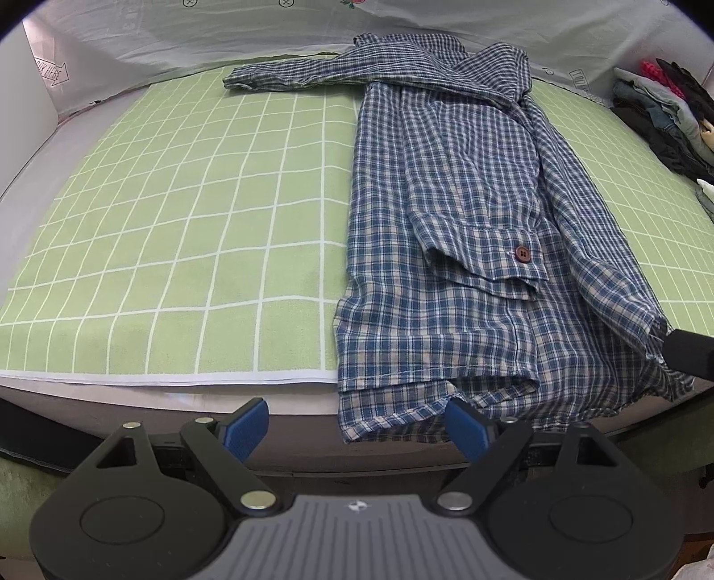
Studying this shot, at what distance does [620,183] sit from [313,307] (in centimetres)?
45.1

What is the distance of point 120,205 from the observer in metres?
0.262

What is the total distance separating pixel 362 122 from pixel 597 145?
393 millimetres

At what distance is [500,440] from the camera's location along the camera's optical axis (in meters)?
0.082

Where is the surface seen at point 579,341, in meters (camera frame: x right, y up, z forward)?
(0.159, -0.012, 0.198)

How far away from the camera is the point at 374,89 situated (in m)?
0.322

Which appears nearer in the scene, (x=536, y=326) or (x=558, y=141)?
(x=536, y=326)

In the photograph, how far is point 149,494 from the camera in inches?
2.14

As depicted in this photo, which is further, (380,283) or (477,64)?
(477,64)

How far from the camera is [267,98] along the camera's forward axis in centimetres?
36.1

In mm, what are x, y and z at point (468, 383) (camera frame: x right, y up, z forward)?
(66, -34, 186)

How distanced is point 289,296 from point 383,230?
79mm

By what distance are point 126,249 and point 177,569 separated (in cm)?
28.1

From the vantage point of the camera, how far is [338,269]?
8.73 inches

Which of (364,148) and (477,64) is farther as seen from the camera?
(477,64)

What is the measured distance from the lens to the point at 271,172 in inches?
10.82

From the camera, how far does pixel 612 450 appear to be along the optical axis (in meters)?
0.067
